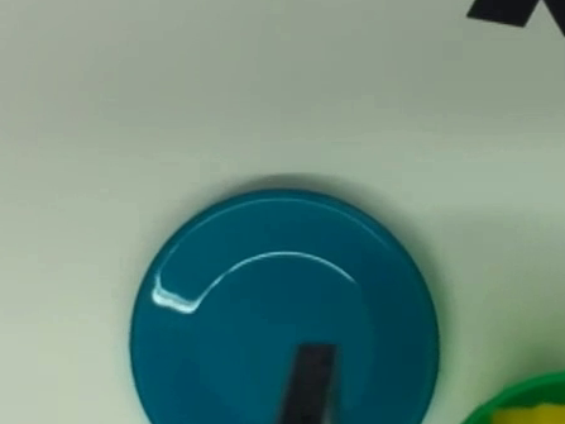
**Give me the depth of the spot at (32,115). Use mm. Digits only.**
317

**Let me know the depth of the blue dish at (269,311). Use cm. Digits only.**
29.7

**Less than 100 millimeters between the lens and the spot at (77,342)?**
No

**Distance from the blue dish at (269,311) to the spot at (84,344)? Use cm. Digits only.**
6.3

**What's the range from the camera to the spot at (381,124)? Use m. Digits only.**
0.293

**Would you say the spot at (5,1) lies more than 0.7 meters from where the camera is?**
No

